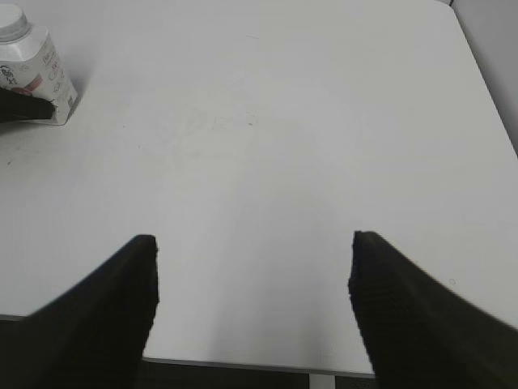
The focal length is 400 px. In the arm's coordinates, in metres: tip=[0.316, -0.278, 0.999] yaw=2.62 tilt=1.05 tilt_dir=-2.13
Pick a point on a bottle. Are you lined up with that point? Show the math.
Bottle: at (31, 70)
Going straight down, the gripper lands at: (234, 388)
Error right in the picture ≈ -0.204 m
Error up in the picture ≈ 0.266 m
Picture right, in the arm's axes = (cos(yaw), sin(yaw)) = (cos(2.62), sin(2.62)) = (-0.867, 0.498)
Picture up, in the arm's axes = (-sin(yaw), cos(yaw)) = (-0.498, -0.867)
Move = error right × picture right + error up × picture up = -0.204 × (-0.867, 0.498) + 0.266 × (-0.498, -0.867) = (0.044, -0.332) m
Target = tip + move = (0.316, -0.278) + (0.044, -0.332) = (0.360, -0.610) m
Distance to move = √(0.044² + (-0.332)²) = 0.335 m
Lined up (within 0.02 m)? 0.335 ≥ 0.02, so no
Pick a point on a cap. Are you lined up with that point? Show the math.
Cap: at (14, 26)
Going straight down, the gripper lands at: (234, 388)
Error right in the picture ≈ -0.207 m
Error up in the picture ≈ 0.278 m
Picture right, in the arm's axes = (cos(yaw), sin(yaw)) = (cos(2.62), sin(2.62)) = (-0.867, 0.498)
Picture up, in the arm's axes = (-sin(yaw), cos(yaw)) = (-0.498, -0.867)
Move = error right × picture right + error up × picture up = -0.207 × (-0.867, 0.498) + 0.278 × (-0.498, -0.867) = (0.041, -0.344) m
Target = tip + move = (0.316, -0.278) + (0.041, -0.344) = (0.357, -0.622) m
Distance to move = √(0.041² + (-0.344)²) = 0.346 m
Lined up (within 0.02 m)? 0.346 ≥ 0.02, so no
